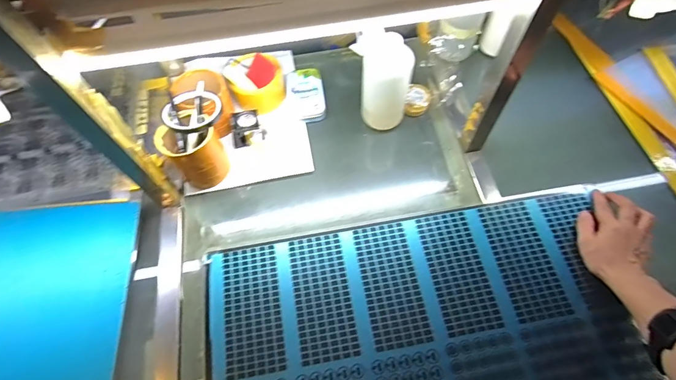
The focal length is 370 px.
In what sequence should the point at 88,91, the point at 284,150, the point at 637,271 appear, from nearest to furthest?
the point at 88,91 < the point at 637,271 < the point at 284,150

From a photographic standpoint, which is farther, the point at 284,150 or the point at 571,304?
the point at 284,150

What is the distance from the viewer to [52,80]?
1.115ft

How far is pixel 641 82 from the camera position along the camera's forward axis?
2.364ft

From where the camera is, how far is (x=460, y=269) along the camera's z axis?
21.10 inches

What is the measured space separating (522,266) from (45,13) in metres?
0.638

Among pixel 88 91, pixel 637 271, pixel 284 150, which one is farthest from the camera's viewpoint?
pixel 284 150

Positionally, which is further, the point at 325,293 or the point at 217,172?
the point at 217,172

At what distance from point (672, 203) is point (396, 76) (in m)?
0.492

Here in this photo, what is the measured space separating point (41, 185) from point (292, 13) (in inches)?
20.31

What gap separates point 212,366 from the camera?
19.25 inches

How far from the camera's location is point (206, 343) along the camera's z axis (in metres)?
0.504

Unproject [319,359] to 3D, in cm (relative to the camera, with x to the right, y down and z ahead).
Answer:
(-2.4, 22.3, 48.7)

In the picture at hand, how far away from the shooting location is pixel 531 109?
2.635 ft

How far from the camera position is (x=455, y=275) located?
533mm

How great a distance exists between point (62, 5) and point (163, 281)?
1.195 feet

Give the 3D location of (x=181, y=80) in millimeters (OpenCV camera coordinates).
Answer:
(-260, -182, 613)

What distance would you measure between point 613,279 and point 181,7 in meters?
0.622

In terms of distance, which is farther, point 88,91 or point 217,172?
point 217,172

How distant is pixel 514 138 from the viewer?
86.0cm

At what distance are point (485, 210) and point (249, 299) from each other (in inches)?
15.01

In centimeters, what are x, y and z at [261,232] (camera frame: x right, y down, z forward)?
(-12.2, 6.8, 58.8)

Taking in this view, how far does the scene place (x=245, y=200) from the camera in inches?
24.12
